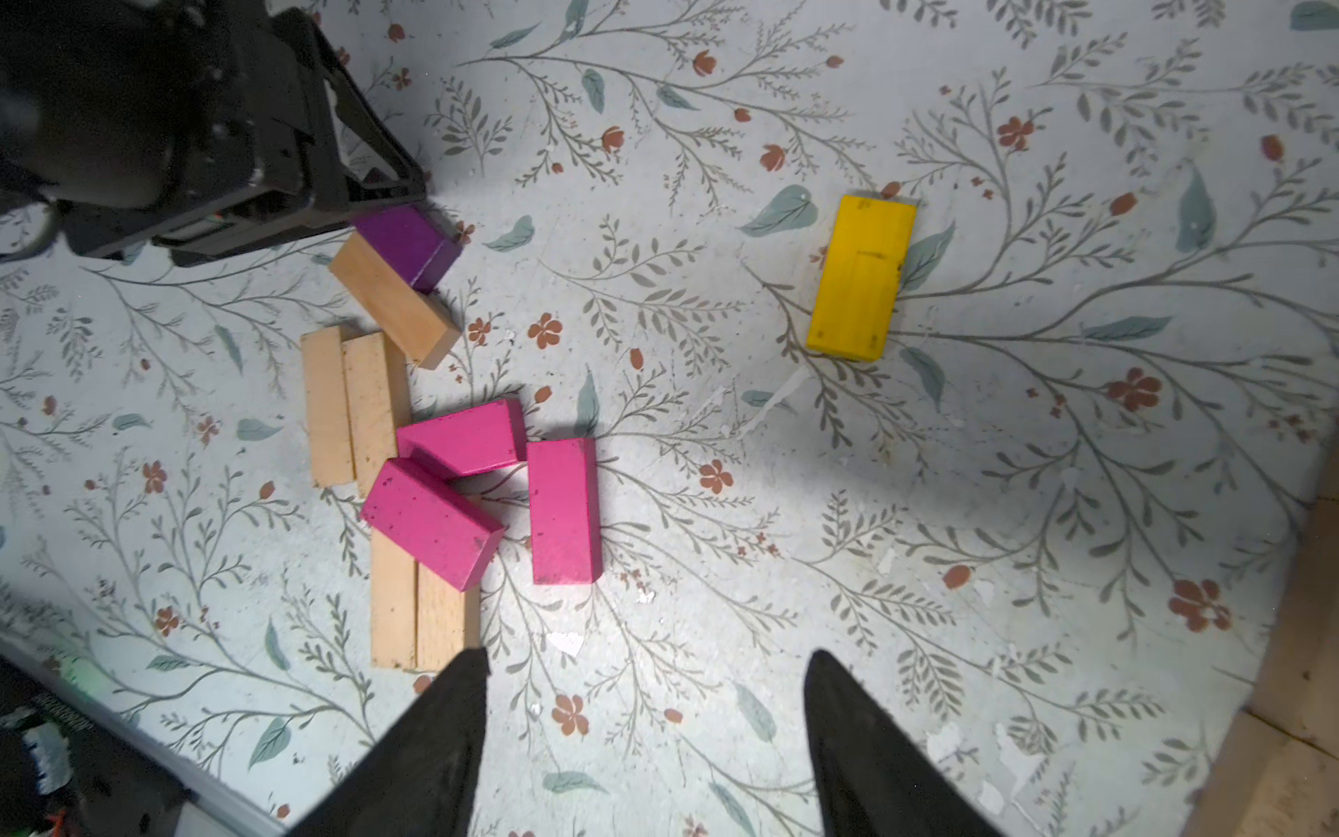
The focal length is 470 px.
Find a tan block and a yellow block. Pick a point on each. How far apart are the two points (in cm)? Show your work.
Tan block: at (395, 300), depth ≈ 23.5 cm
Yellow block: at (860, 280), depth ≈ 19.1 cm
Offset across the image ≈ 21.3 cm
Depth offset = 23.5 - 19.1 = 4.4 cm
Straight-line distance = √(offset across the image² + depth offset²) = √(21.3² + 4.4²) = 21.7 cm
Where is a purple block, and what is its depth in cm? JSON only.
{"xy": [410, 243], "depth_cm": 23.5}
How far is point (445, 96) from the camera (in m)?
0.252
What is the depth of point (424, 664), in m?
0.219
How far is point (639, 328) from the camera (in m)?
0.223
